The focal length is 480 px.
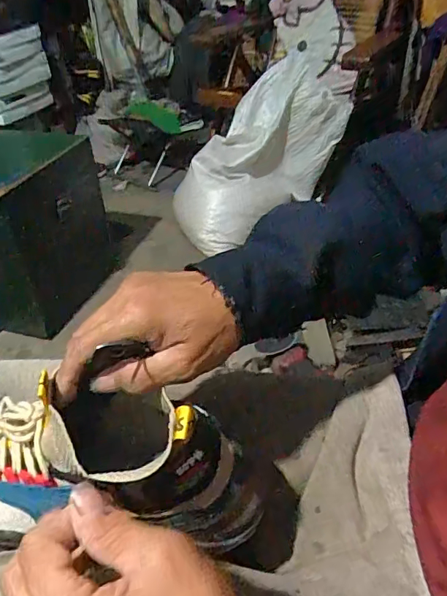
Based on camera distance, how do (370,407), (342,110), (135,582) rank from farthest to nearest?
(342,110) > (370,407) > (135,582)

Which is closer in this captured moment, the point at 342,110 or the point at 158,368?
the point at 158,368

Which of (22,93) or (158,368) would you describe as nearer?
(158,368)

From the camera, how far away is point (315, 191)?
1362 mm

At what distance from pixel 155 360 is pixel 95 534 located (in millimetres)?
110

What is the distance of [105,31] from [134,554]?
65.76 inches

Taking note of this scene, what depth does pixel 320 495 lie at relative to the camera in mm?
404

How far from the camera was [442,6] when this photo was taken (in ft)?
4.413

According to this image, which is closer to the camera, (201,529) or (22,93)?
(201,529)

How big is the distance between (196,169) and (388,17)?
0.642 metres

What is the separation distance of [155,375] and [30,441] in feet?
0.361

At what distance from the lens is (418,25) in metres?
1.324

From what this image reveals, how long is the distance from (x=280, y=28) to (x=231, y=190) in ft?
1.572

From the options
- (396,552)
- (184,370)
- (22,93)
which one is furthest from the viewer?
(22,93)

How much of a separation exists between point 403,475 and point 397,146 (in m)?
1.289

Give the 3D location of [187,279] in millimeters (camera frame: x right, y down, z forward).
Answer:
(-26, -14, 350)

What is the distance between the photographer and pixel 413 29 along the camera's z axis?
1.317 meters

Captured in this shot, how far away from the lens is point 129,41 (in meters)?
1.662

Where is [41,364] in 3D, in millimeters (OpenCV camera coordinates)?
(-185, 68, 487)

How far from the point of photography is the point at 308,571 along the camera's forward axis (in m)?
0.392

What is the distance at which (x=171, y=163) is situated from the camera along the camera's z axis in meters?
1.893

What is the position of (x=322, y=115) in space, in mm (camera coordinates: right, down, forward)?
(244, -451, 1179)

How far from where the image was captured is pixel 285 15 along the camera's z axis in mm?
1332
